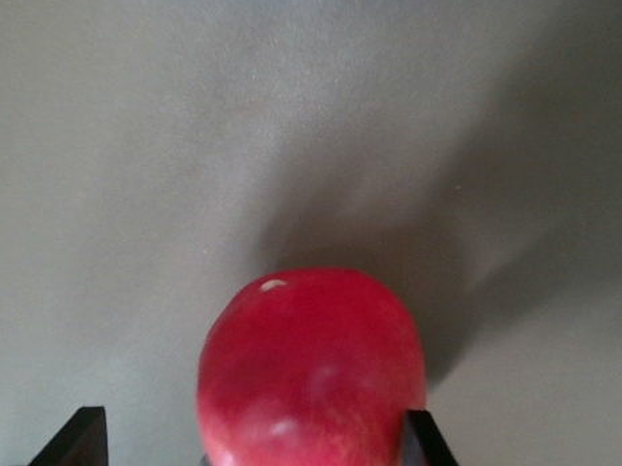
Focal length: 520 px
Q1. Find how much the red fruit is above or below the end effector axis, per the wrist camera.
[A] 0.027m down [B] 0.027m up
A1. [B]

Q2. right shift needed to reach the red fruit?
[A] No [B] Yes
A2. [B]

